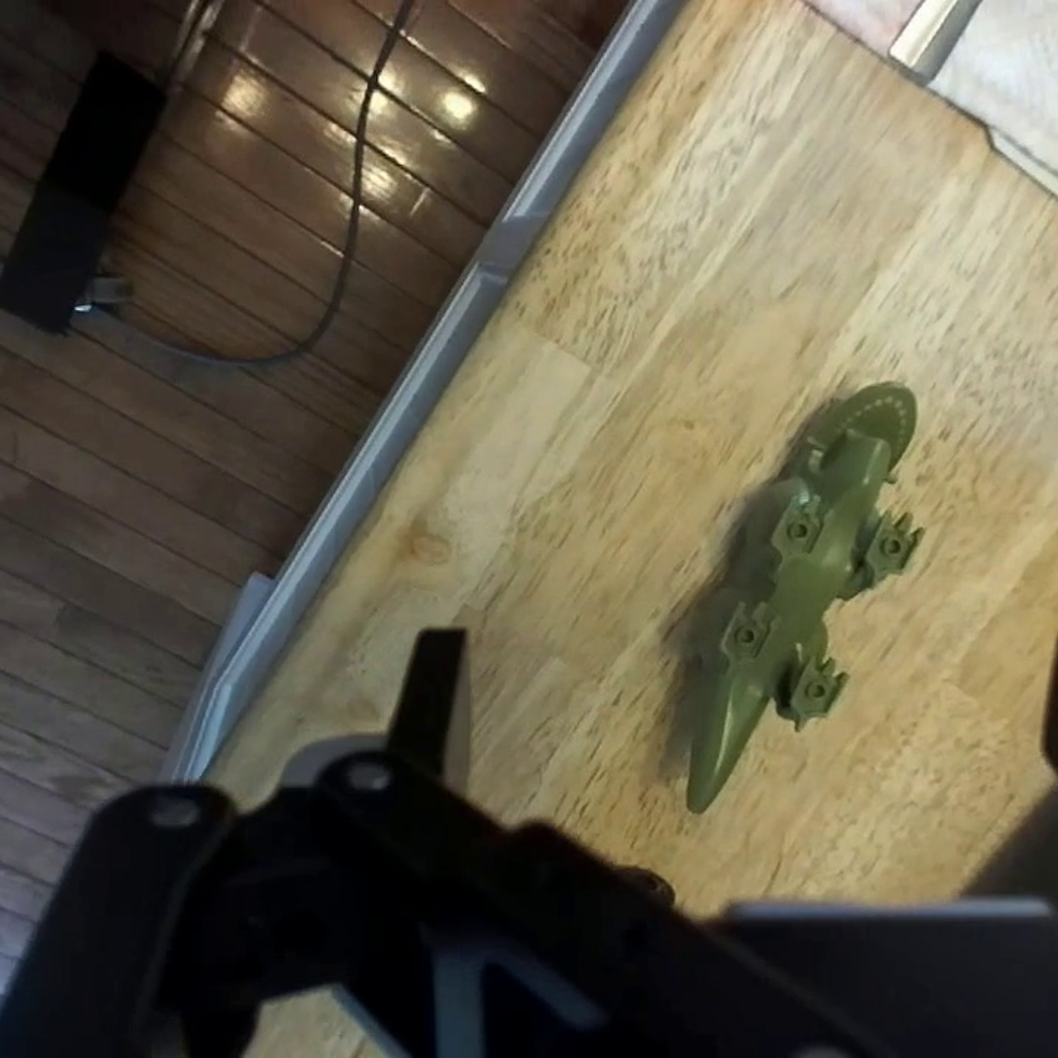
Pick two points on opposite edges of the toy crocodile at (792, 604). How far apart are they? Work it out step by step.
Physical size ≈ 16.7 cm
Endpoints: (687, 807), (905, 388)
Size in pixels = sqrt((905 - 687)^2 + (807 - 388)^2) = 472 px
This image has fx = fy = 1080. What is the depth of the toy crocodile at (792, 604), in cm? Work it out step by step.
Depth = focal length * physical size / size in pixels = 1080 * 16.7 / 472 = 38.2 cm
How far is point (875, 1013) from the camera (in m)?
0.084
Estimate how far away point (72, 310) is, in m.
1.107
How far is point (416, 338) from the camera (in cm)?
128.3
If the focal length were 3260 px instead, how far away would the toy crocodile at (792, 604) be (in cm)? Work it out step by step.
Depth = focal length * physical size / size in pixels = 3260 * 16.7 / 472 = 115.3 cm
